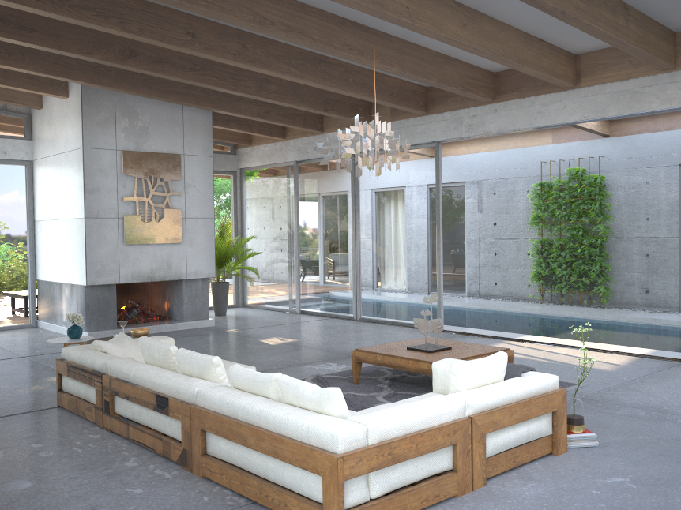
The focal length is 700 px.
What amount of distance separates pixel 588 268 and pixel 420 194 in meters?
4.12

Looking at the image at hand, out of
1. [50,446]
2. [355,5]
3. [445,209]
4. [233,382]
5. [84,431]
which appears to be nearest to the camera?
[233,382]

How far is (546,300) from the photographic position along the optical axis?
13.5 metres

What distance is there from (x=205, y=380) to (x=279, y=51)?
4.88 meters

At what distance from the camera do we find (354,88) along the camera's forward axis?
906 centimetres

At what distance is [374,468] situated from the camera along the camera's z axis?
342cm

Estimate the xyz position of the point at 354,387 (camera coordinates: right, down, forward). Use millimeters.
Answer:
(130, 1236, 6555)

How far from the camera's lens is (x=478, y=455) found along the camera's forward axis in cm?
395

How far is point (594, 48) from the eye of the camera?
26.0 feet

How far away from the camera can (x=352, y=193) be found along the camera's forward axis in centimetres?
1149

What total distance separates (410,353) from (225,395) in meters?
2.58

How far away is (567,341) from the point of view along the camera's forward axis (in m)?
8.99

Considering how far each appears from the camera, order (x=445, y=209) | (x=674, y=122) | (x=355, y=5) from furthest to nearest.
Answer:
(x=445, y=209)
(x=674, y=122)
(x=355, y=5)

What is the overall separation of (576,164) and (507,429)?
979 cm

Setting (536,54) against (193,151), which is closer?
(536,54)

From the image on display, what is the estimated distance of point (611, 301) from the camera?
12.5m

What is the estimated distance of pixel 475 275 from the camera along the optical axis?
48.6 ft

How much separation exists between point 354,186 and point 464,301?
4059 mm

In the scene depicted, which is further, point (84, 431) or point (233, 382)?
point (84, 431)

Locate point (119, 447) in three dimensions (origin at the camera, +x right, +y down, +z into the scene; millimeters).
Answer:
(-1526, 1330, 4899)

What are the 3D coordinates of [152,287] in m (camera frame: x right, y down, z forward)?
(-3.11, 0.54, 11.72)

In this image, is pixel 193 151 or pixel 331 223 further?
pixel 331 223

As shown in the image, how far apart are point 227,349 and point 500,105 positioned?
471 centimetres
